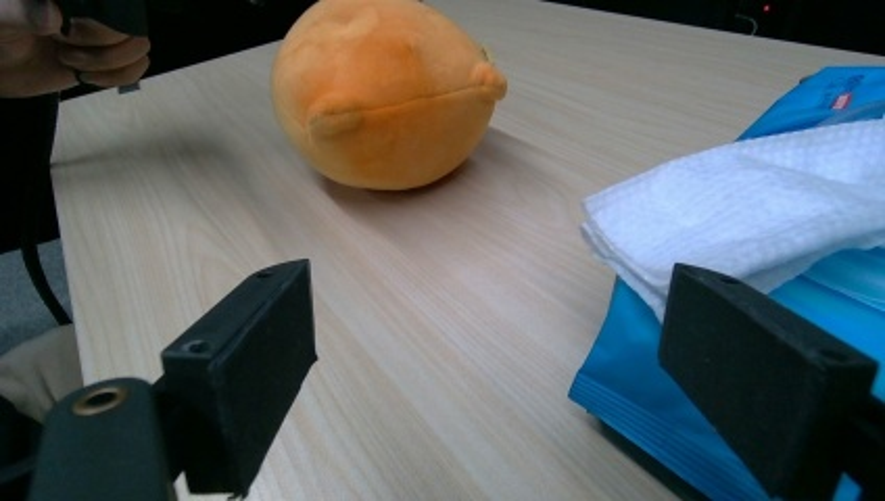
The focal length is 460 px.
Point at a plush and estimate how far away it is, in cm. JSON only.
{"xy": [389, 86], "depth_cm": 22.6}
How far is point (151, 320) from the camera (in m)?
0.224
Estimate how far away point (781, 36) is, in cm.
132.7
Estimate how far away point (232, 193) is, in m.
0.312
